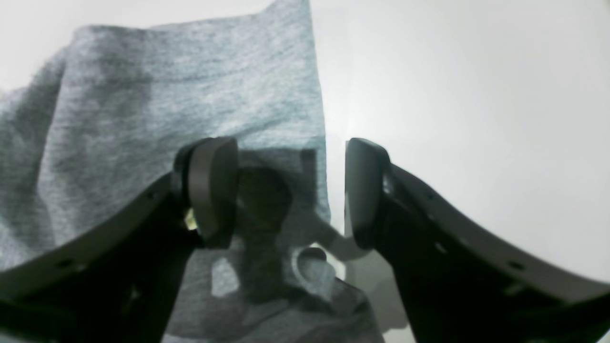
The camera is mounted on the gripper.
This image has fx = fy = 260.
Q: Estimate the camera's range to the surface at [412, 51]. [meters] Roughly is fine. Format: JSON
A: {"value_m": 0.12}
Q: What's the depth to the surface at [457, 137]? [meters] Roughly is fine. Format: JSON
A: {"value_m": 0.13}
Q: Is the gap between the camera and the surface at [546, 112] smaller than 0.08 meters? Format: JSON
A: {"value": false}
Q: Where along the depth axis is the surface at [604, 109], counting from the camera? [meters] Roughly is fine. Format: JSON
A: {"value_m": 0.12}
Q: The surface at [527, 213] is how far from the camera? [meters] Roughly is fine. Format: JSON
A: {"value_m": 0.13}
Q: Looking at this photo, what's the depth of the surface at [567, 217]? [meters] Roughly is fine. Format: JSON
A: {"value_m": 0.13}
